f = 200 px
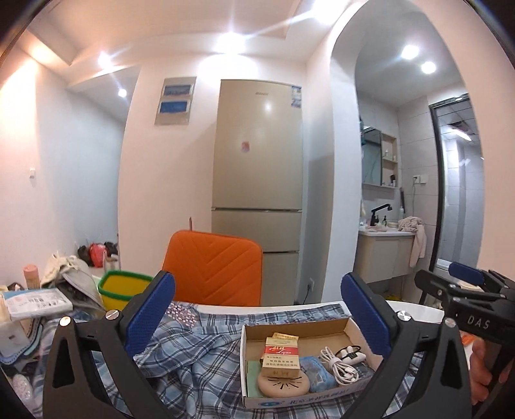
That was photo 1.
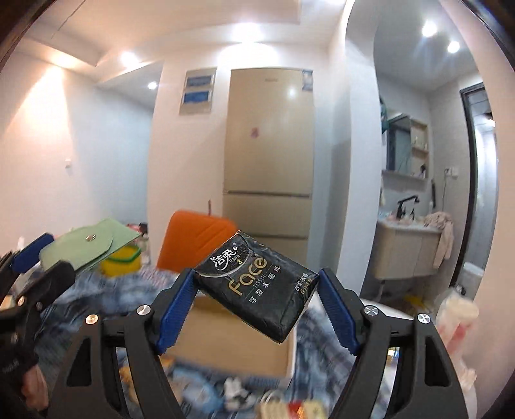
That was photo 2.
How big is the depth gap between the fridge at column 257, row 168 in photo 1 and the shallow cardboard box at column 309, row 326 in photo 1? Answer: 73.1 cm.
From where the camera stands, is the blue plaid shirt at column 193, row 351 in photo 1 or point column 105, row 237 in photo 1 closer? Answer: Looks like the blue plaid shirt at column 193, row 351 in photo 1.
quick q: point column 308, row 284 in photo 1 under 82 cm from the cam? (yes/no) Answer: no
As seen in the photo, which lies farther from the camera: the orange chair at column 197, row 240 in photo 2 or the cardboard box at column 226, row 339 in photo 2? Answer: the orange chair
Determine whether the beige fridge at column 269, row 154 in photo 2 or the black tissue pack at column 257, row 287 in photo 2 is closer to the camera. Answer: The black tissue pack is nearer.
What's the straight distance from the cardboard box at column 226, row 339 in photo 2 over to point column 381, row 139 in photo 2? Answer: They're about 138.9 cm apart.
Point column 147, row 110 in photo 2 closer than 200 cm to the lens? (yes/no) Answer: no
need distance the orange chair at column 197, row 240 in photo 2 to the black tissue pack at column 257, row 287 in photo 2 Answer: Around 60.7 cm.
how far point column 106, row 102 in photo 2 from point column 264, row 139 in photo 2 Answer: About 272.3 cm apart.
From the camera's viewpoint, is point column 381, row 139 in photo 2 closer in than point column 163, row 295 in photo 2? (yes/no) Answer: no
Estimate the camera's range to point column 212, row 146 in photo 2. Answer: It's 160.6 cm away.
